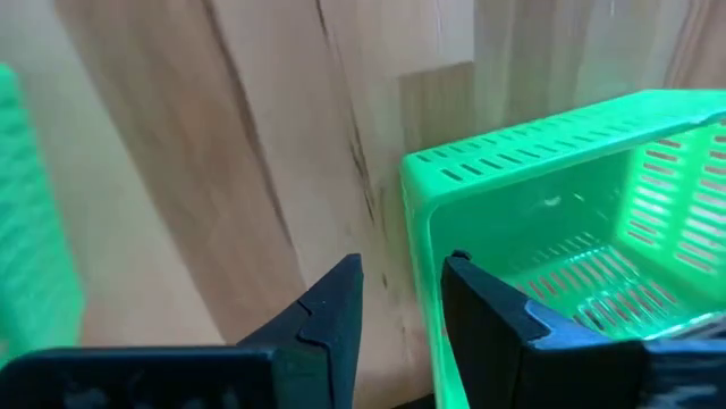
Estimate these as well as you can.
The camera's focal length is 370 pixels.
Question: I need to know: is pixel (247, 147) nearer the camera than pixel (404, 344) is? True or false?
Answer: True.

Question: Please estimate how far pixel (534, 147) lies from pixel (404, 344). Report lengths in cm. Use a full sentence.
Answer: Pixel (404, 344) lies at a distance from pixel (534, 147) of about 13.8cm.

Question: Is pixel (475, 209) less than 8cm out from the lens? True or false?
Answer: False.

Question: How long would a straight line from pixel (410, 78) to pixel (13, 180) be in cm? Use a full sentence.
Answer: The distance separating pixel (410, 78) and pixel (13, 180) is roughly 12.8cm.

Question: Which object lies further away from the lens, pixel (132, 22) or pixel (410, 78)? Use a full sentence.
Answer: Depth comparison of pixel (132, 22) and pixel (410, 78): the farther is pixel (410, 78).

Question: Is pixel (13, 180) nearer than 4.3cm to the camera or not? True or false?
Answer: False.

